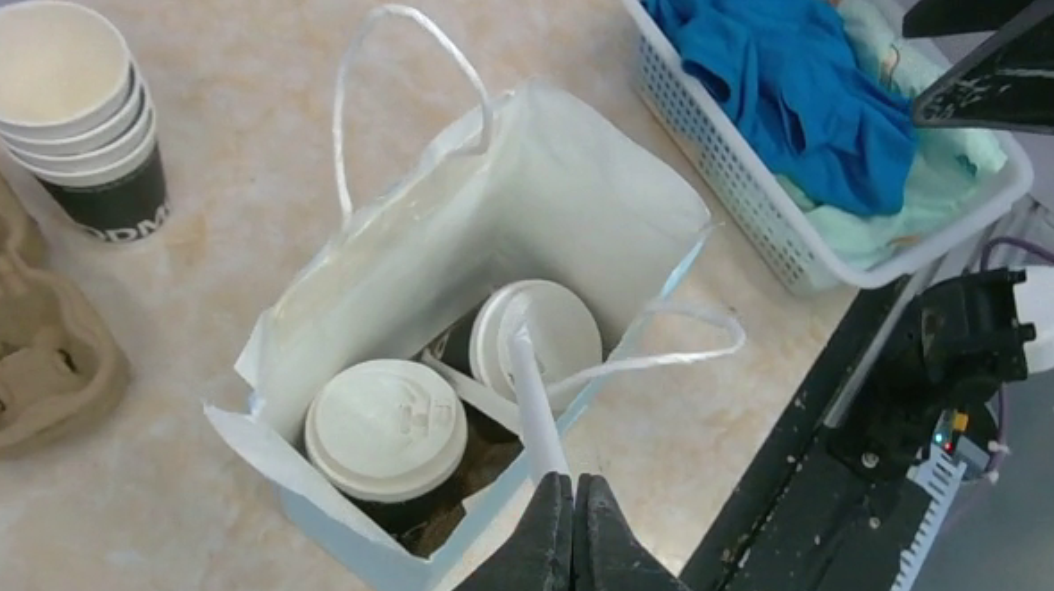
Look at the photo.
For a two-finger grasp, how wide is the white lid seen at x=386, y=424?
0.087 metres
